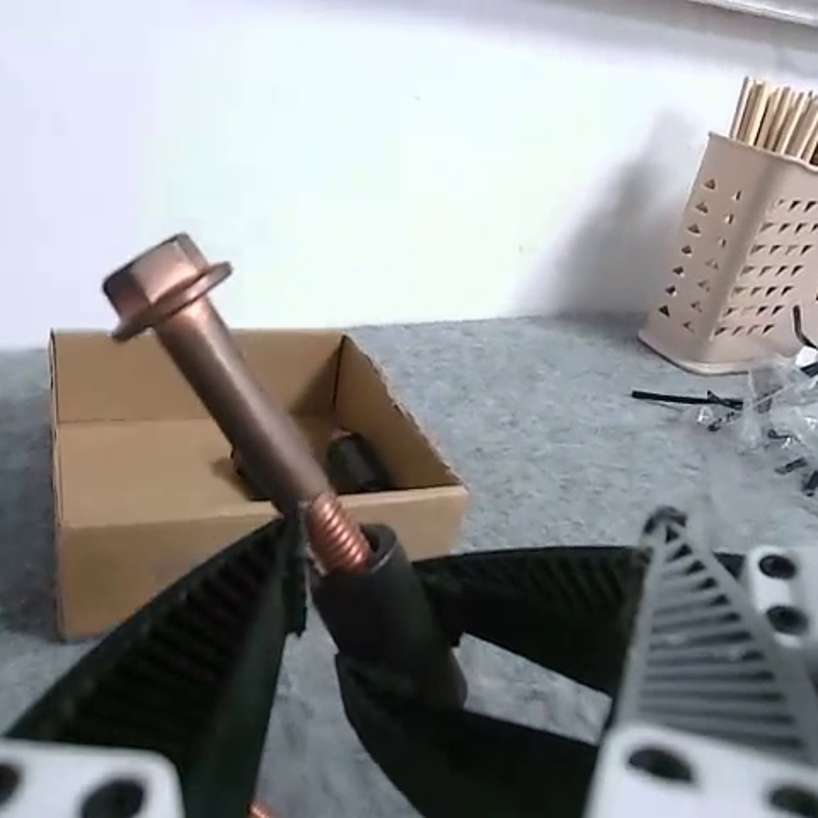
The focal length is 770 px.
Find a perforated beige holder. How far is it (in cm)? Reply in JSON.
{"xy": [779, 230], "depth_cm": 53.4}
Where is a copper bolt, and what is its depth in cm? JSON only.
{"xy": [157, 293], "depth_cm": 11.1}
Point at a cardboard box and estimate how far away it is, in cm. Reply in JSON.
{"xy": [150, 435], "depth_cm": 38.6}
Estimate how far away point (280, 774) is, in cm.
23.6
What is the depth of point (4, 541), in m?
0.313
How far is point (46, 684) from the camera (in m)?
0.256
